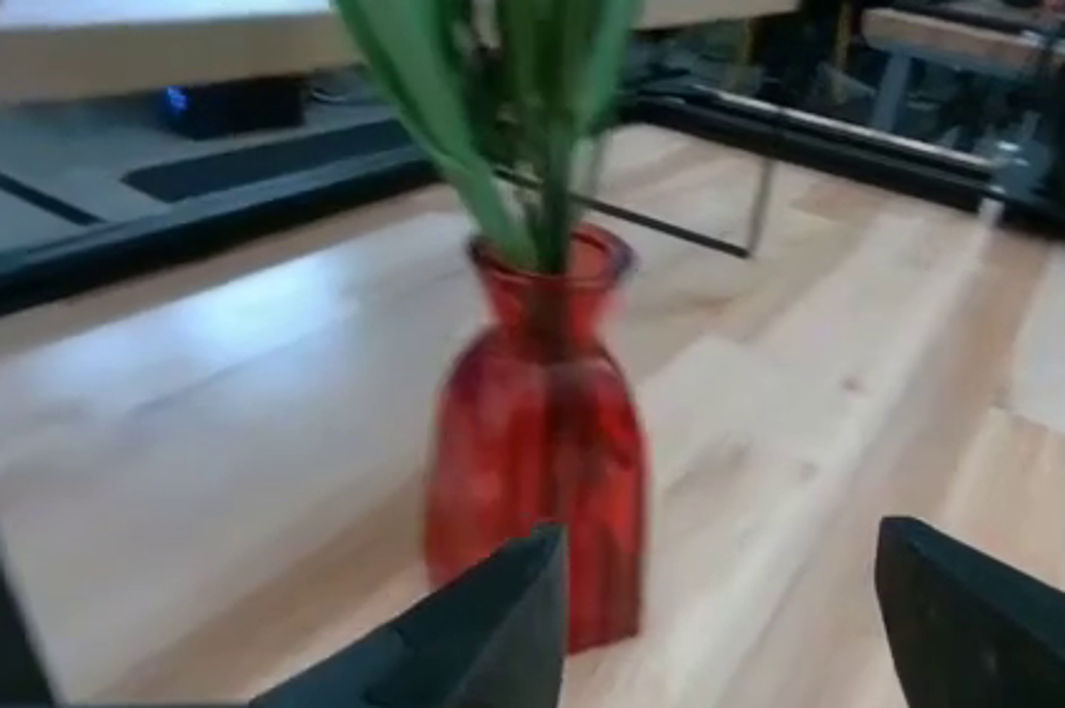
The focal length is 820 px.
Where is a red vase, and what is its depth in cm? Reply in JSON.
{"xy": [538, 445], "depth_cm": 19.0}
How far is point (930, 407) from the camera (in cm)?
36.4
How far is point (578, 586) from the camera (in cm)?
20.9
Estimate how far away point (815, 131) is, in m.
0.699
